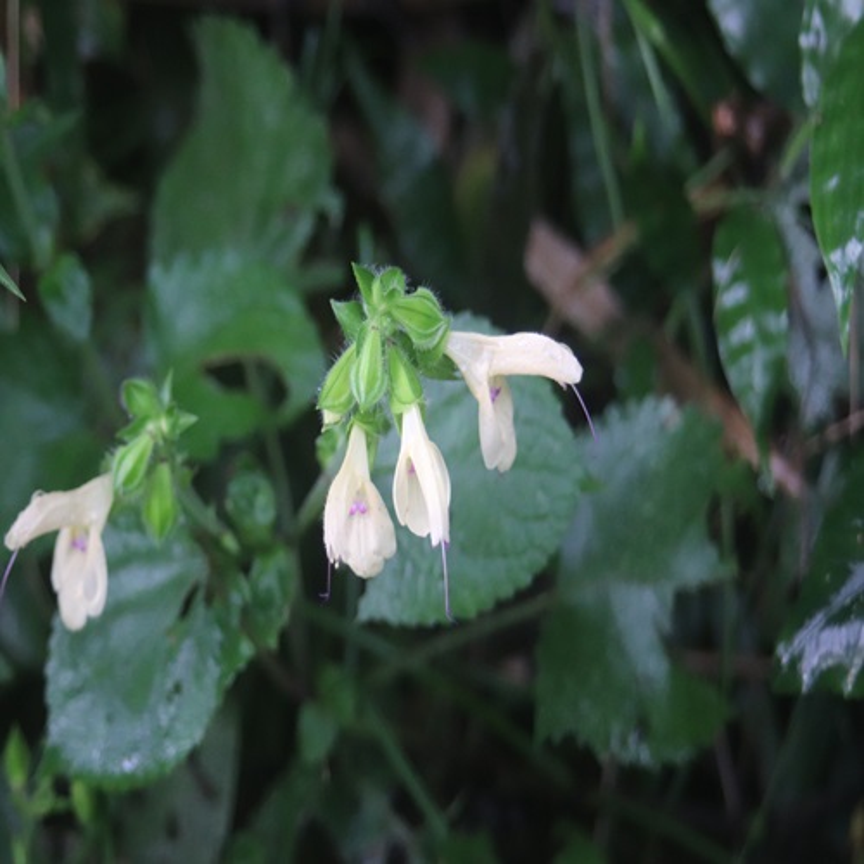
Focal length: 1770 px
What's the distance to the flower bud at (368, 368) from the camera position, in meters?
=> About 0.295 m.
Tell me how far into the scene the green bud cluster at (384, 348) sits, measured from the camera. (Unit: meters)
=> Maybe 0.302 m.
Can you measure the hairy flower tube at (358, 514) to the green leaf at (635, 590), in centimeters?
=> ~11.7 cm
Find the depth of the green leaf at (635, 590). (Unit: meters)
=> It's roughly 0.397 m from the lens.
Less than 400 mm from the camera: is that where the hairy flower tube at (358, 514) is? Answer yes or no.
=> yes
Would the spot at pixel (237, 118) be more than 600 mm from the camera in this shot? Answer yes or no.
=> no
